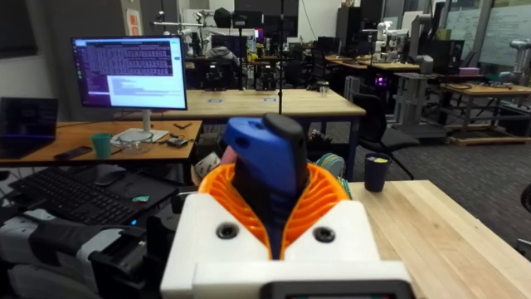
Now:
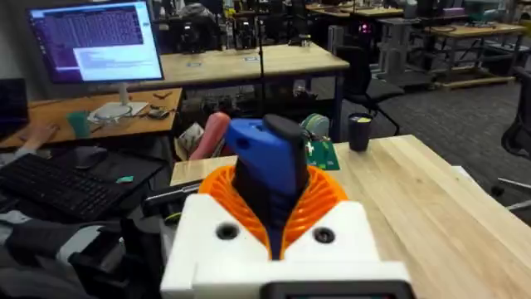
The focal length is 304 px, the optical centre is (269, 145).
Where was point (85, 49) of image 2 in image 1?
[118, 77]
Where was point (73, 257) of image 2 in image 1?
[93, 255]
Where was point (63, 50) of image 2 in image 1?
[98, 76]
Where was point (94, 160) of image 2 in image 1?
[113, 178]
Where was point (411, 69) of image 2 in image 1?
[426, 122]
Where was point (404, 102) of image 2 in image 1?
[419, 154]
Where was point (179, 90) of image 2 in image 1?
[199, 122]
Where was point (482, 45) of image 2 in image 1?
[498, 104]
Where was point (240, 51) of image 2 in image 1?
[259, 92]
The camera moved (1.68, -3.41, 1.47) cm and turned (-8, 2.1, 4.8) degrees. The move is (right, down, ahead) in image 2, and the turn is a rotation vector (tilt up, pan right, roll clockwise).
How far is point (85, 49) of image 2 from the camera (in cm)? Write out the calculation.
Match in image 1: (118, 77)
Lens distortion: small
Without the rotation = (118, 77) rotated by (8, -2.1, -4.8) degrees = (90, 43)
Disparity in y = 43 - 49 = -6 px, too small to triangulate
Depth: about 150.1 cm
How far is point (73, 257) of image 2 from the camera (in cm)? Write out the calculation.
Match in image 1: (93, 255)
Lens distortion: small
Without the rotation = (93, 255) rotated by (8, -2.1, -4.8) degrees = (94, 225)
Disparity in y = 225 - 257 = -32 px
Pixels from centre = 225 - 145 = 80 px
Depth = (focal length * move down - pixels from centre * move ahead) / disparity = (304 * (-3.41) - 80 * 1.47) / (-32) = (-1036.64 - 117.6) / (-32) = -1154.24 / (-32) = 36.1 cm
